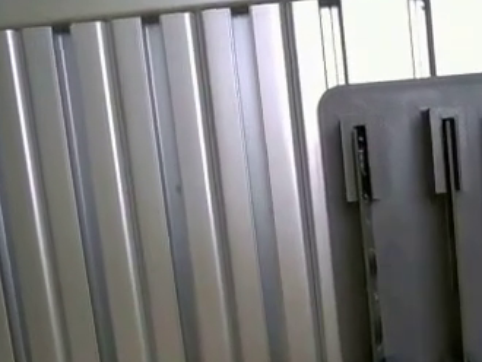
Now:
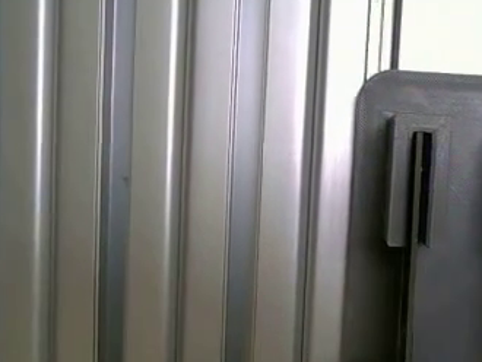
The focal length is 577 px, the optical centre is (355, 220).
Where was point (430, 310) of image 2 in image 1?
[390, 241]
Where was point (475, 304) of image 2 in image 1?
[420, 233]
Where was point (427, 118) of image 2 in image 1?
[365, 118]
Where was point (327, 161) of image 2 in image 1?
[309, 153]
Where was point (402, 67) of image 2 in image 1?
[347, 83]
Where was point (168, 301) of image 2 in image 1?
[219, 261]
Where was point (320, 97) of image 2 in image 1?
[297, 111]
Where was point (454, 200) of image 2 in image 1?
[396, 167]
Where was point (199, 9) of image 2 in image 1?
[208, 65]
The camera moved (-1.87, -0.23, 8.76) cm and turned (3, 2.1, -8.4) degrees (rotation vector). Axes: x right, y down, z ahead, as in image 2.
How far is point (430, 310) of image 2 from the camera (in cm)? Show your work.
Same point in image 1: (390, 241)
Lens distortion: small
Without the rotation = (390, 241) rotated by (-3, -2.1, 8.4) degrees = (363, 275)
Disparity in x = 363 − 430 = -67 px
Pixels from centre = 363 − 355 = 8 px
Depth = (focal length × move right − pixels from centre × move ahead) ÷ disparity = (577 × (-1.87) − 8 × 8.76) ÷ (-67) = (-1078.99 − 70.08) ÷ (-67) = -1149.07 ÷ (-67) = 17.2 cm
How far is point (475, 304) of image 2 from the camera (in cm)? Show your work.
Same point in image 1: (420, 233)
Lens distortion: small
Without the rotation = (420, 233) rotated by (-3, -2.1, 8.4) degrees = (394, 271)
Disparity in x = 394 − 475 = -81 px
Pixels from centre = 394 − 355 = 39 px
Depth = (focal length × move right − pixels from centre × move ahead) ÷ disparity = (577 × (-1.87) − 39 × 8.76) ÷ (-81) = (-1078.99 − 341.64) ÷ (-81) = -1420.63 ÷ (-81) = 17.5 cm
